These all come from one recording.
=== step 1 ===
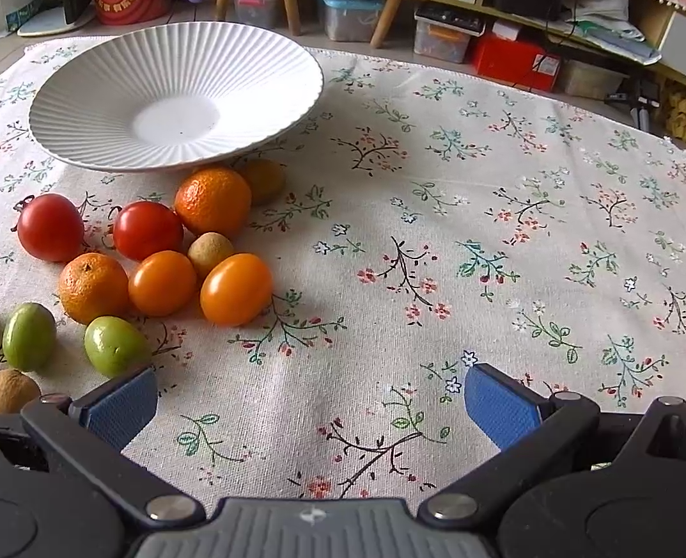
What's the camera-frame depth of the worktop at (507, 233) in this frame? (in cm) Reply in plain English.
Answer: Measured from the camera, the worktop at (507, 233) is 29.5 cm away.
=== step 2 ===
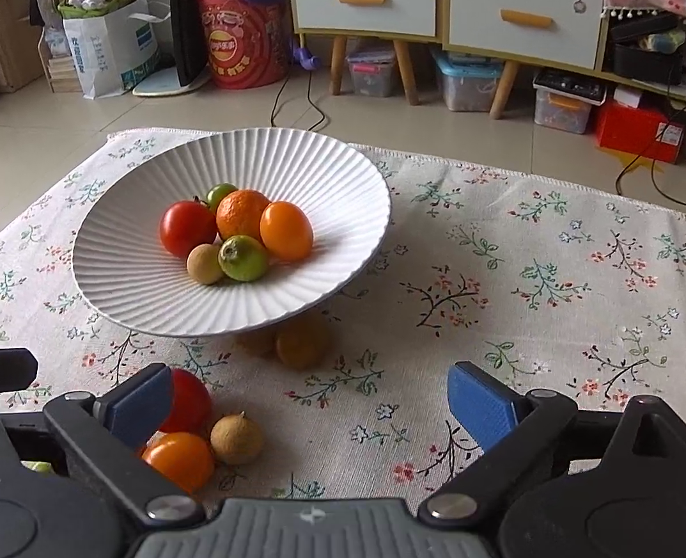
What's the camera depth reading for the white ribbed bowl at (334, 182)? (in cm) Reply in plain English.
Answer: The white ribbed bowl at (334, 182) sits 32.6 cm from the camera.
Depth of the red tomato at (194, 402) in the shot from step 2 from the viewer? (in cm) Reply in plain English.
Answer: The estimated depth of the red tomato at (194, 402) in the shot from step 2 from the camera is 21.4 cm.
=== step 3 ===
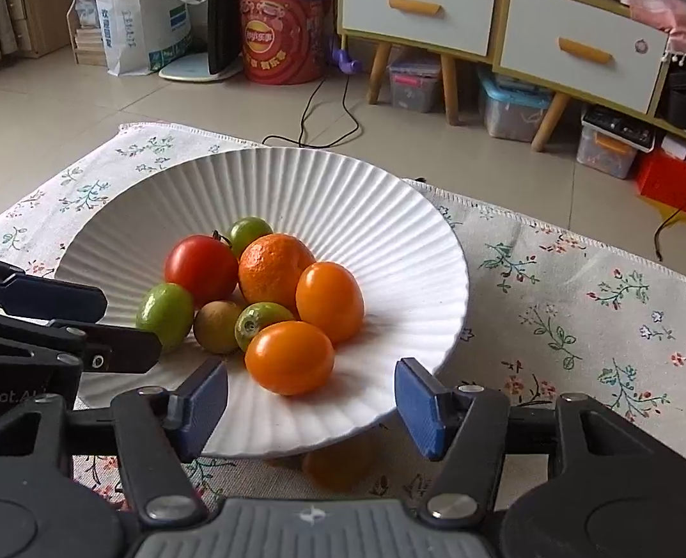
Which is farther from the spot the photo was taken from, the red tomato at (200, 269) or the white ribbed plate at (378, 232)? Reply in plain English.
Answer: Checking the red tomato at (200, 269) against the white ribbed plate at (378, 232), the farther from the camera turns out to be the white ribbed plate.
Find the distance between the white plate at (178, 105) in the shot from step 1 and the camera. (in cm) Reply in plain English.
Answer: The camera is separated from the white plate at (178, 105) in the shot from step 1 by 32.9 cm.
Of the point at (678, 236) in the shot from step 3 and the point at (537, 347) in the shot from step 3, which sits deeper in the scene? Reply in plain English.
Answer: Of the point at (678, 236) in the shot from step 3 and the point at (537, 347) in the shot from step 3, the one farther from the camera is the point at (678, 236) in the shot from step 3.
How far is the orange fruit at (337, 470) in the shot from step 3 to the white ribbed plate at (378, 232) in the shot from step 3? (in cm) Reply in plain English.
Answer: The 3D distance between the orange fruit at (337, 470) in the shot from step 3 and the white ribbed plate at (378, 232) in the shot from step 3 comes to 13.5 cm.
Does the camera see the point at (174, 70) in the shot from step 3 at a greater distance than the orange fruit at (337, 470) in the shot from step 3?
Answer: Yes.
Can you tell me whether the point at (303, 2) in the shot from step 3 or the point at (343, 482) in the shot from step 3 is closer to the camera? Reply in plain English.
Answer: Weighing the point at (303, 2) in the shot from step 3 against the point at (343, 482) in the shot from step 3 for camera distance, the nearer is the point at (343, 482) in the shot from step 3.
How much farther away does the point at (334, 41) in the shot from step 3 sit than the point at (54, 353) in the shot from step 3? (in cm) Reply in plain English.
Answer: Relative to the point at (54, 353) in the shot from step 3, the point at (334, 41) in the shot from step 3 is further back by 105.6 cm.
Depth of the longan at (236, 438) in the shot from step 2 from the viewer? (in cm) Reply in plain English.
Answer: The longan at (236, 438) in the shot from step 2 has a depth from the camera of 20.4 cm.
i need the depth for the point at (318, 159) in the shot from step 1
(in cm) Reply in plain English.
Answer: The camera sees the point at (318, 159) in the shot from step 1 at a depth of 31.1 cm.
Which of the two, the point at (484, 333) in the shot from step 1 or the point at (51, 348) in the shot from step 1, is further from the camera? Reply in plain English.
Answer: From the camera's viewpoint, the farther of the point at (484, 333) in the shot from step 1 and the point at (51, 348) in the shot from step 1 is the point at (484, 333) in the shot from step 1.
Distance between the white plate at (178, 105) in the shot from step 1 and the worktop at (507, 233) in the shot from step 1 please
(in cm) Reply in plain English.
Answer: Measured point to point, the white plate at (178, 105) in the shot from step 1 and the worktop at (507, 233) in the shot from step 1 are 25.5 cm apart.
